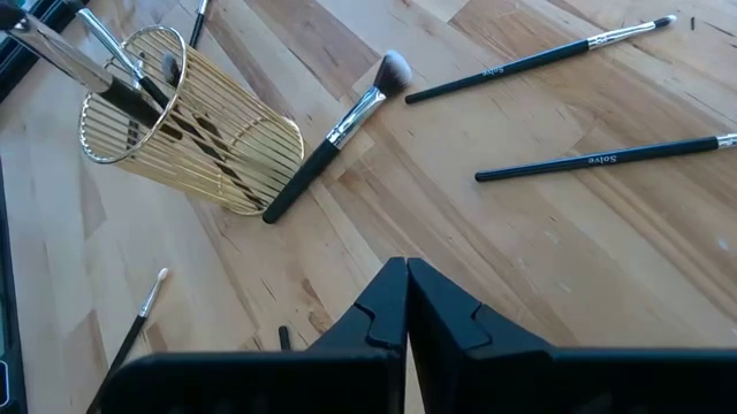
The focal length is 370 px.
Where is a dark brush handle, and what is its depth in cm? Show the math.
Position in the image: (326, 151)
Opposite edges: (267, 222), (332, 144)
Size in the image = √((332 - 267)² + (222 - 144)²) = 102 px
True size ≈ 6.8 cm
Distance = focal length · true size / size in the image = 370 · 6.8 / 102 = 24.7 cm
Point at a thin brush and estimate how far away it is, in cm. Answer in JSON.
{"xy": [146, 306], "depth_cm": 28.0}
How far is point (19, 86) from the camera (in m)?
0.507
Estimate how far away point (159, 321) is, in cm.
27.5
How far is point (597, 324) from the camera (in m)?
0.165
